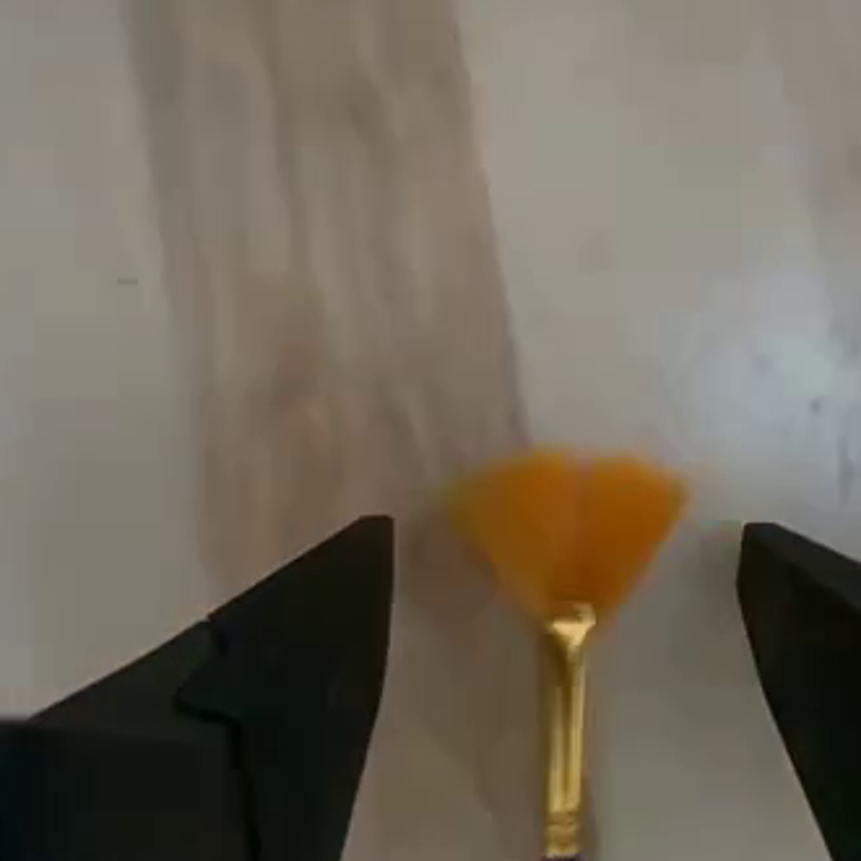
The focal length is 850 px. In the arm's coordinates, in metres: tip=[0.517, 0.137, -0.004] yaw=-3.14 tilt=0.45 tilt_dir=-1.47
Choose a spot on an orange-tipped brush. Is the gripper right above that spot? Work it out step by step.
Orange-tipped brush: at (565, 534)
Spot straight below the gripper: (575, 553)
Offset right in the picture ≈ -0.001 m
Offset up in the picture ≈ 0.002 m
Picture right, in the arm's axes = (cos(yaw), sin(yaw)) = (cos(-3.14), sin(-3.14)) = (-1.000, -0.002)
Picture up, in the arm's axes = (-sin(yaw), cos(yaw)) = (0.002, -1.000)
Move = offset right · picture right + offset up · picture up = -0.001 · (-1.000, -0.002) + 0.002 · (0.002, -1.000) = (0.001, -0.002) m
Target = tip + move = (0.517, 0.137) + (0.001, -0.002) = (0.518, 0.135) m
Distance to move = √(0.001² + (-0.002)²) = 0.002 m
Lined up (within 0.02 m)? 0.002 < 0.02, so yes
